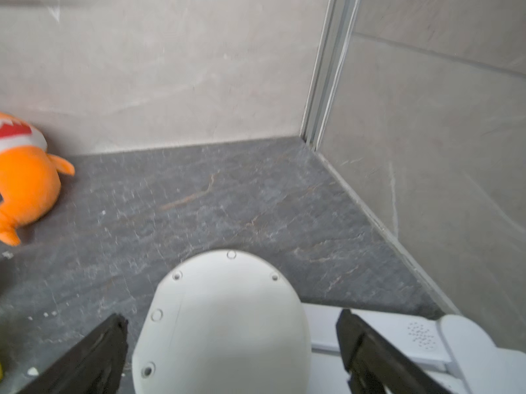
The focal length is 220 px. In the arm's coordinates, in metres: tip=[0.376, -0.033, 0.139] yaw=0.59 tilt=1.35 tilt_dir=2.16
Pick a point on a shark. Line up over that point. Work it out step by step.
Shark: at (11, 177)
Spot straight below the gripper: (236, 378)
Offset right in the picture ≈ -0.286 m
Offset up in the picture ≈ 0.187 m
Picture right, in the arm's axes = (cos(yaw), sin(yaw)) = (cos(0.59), sin(0.59)) = (0.831, 0.556)
Picture up, in the arm's axes = (-sin(yaw), cos(yaw)) = (-0.556, 0.831)
Move = offset right * picture right + offset up * picture up = -0.286 * (0.831, 0.556) + 0.187 * (-0.556, 0.831) = (-0.342, -0.004) m
Goal = tip + move = (0.376, -0.033) + (-0.342, -0.004) = (0.034, -0.037) m
Distance to move = sqrt((-0.342)^2 + (-0.004)^2) = 0.342 m
Already lined up (within 0.02 m)? 0.342 >= 0.02, so no
